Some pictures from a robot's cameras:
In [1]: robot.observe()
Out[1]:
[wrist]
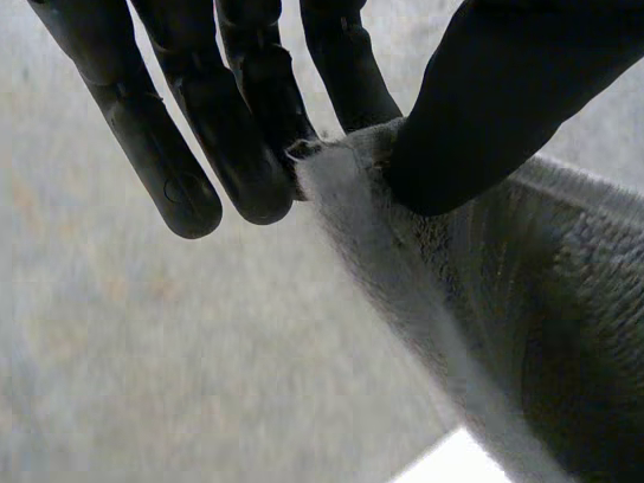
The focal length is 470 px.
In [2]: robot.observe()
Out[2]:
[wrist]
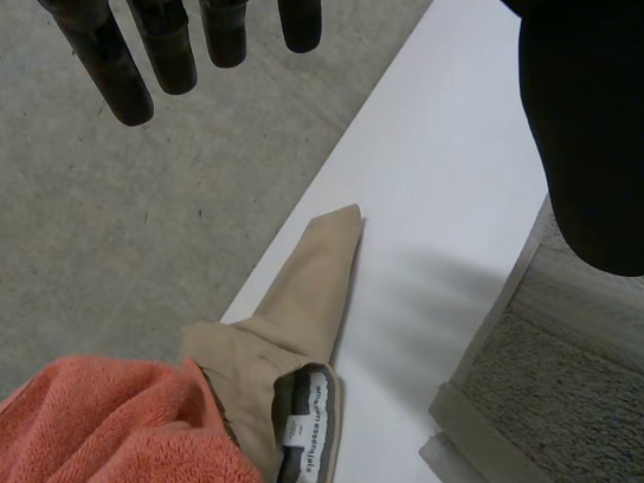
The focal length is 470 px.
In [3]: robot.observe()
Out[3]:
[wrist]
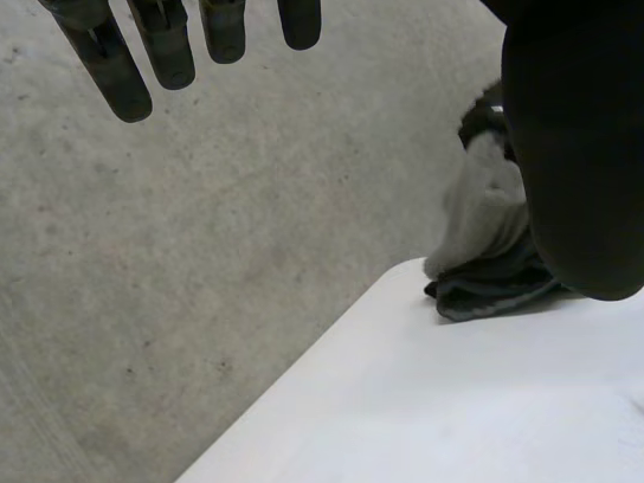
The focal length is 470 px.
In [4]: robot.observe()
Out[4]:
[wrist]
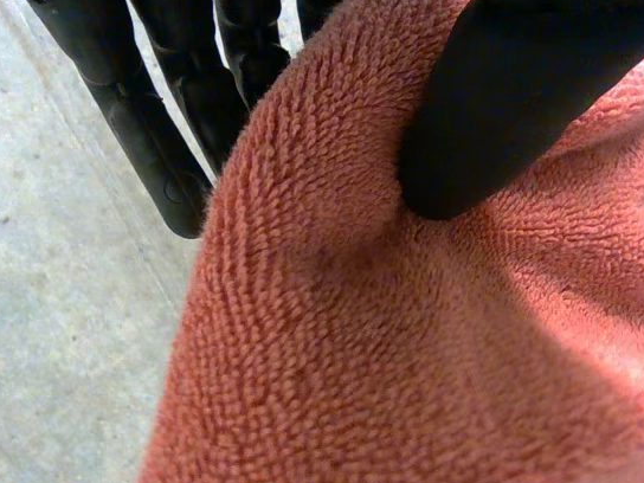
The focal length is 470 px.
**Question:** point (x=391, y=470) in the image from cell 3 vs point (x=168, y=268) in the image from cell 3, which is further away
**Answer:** point (x=168, y=268) in the image from cell 3

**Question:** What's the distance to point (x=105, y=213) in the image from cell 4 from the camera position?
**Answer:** 0.628 m

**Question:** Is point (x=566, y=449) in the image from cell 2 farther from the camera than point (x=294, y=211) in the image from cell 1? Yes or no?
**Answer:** no

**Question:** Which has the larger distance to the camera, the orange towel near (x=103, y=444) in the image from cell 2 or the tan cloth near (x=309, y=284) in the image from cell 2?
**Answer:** the tan cloth

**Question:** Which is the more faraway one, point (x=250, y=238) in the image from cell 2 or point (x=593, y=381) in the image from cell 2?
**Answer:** point (x=250, y=238) in the image from cell 2

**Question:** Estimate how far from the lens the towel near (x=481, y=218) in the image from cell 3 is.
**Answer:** 0.556 m

